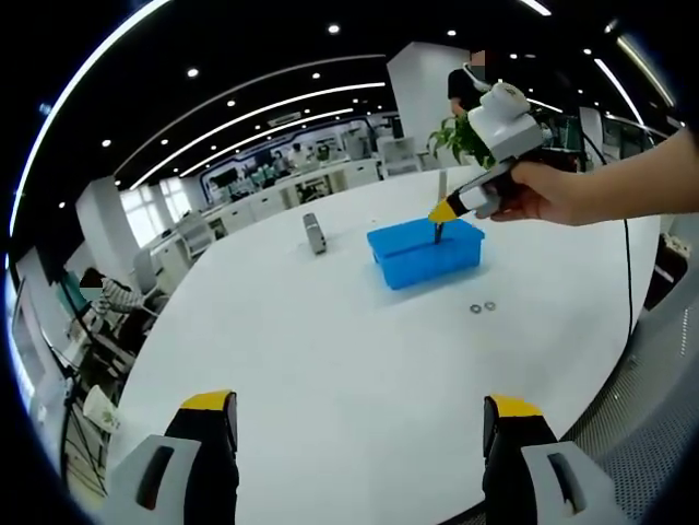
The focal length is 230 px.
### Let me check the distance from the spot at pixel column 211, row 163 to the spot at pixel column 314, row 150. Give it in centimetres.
269.9 centimetres

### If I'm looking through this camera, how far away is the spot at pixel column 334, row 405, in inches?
8.0 inches

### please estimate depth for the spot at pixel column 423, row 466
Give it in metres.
0.136 metres

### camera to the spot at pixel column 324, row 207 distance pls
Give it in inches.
33.8 inches

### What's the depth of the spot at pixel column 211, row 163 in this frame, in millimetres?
4299 millimetres

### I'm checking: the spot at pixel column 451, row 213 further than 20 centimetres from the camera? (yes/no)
yes

